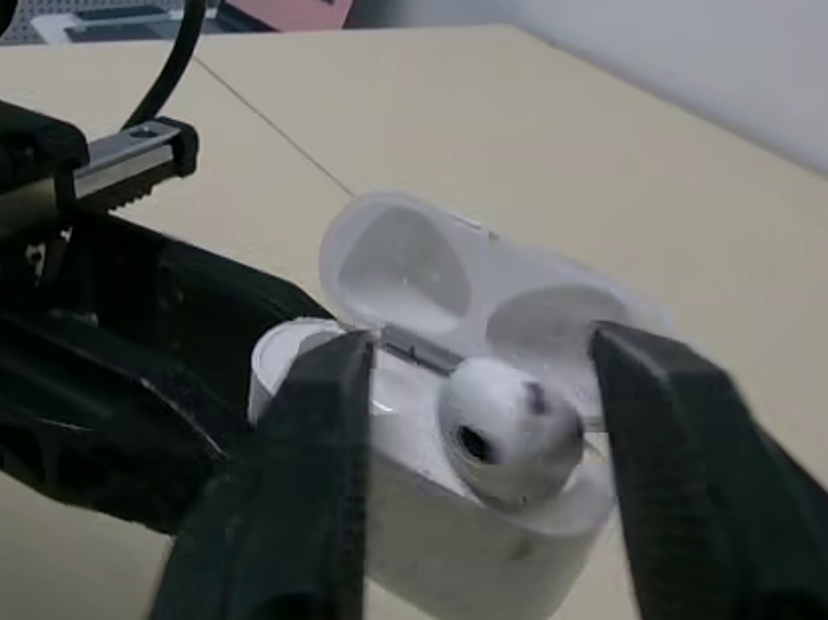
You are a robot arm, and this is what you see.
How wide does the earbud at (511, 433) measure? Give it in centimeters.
1.8cm
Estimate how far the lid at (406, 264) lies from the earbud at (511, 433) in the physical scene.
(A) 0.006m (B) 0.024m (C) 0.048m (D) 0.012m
(C)
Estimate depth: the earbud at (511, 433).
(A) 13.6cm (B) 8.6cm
(B)
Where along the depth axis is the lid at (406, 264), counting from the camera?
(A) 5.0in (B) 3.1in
(A)
